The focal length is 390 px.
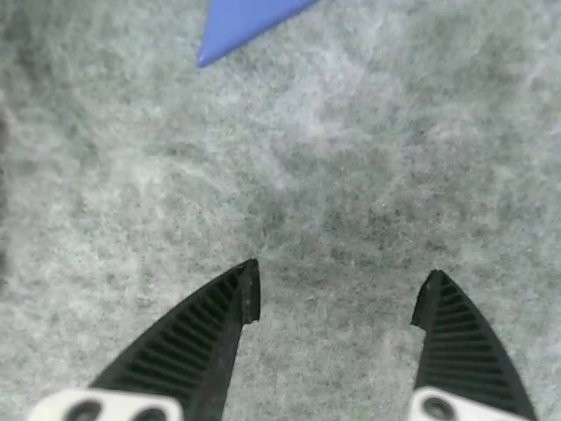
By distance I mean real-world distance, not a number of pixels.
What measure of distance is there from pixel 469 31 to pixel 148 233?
11.4cm

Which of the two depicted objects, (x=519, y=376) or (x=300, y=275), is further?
(x=300, y=275)

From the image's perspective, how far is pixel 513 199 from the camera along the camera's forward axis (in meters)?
0.127

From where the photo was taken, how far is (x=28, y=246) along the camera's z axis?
0.404ft

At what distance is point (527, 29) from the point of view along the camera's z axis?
117 mm

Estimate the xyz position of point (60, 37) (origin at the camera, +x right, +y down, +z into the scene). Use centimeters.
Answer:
(-6.5, -4.9, 11.2)

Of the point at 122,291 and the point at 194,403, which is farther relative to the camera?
the point at 122,291

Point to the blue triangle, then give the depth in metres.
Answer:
(246,17), 0.106 metres

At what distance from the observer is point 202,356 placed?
0.286ft

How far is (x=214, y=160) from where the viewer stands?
0.121 metres

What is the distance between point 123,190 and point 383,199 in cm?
8.1

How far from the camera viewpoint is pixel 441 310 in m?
0.108

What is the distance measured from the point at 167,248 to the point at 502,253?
0.108m

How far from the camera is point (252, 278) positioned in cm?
11.5

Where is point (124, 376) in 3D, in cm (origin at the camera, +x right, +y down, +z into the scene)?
(-3.3, 3.3, 7.9)

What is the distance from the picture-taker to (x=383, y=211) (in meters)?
0.126

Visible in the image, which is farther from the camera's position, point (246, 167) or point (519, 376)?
point (246, 167)

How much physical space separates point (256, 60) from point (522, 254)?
0.346ft
